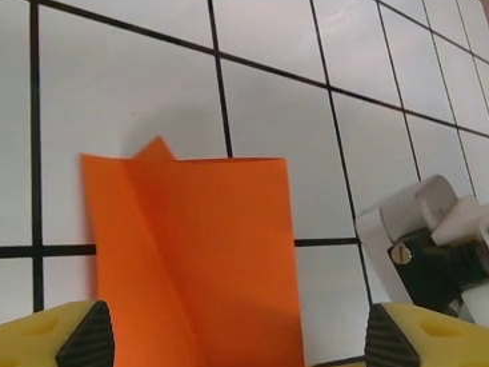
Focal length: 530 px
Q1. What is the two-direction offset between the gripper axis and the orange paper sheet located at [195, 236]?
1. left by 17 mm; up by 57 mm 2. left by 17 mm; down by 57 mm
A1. 2

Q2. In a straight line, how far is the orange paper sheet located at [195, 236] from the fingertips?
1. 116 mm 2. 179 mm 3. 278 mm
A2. 1

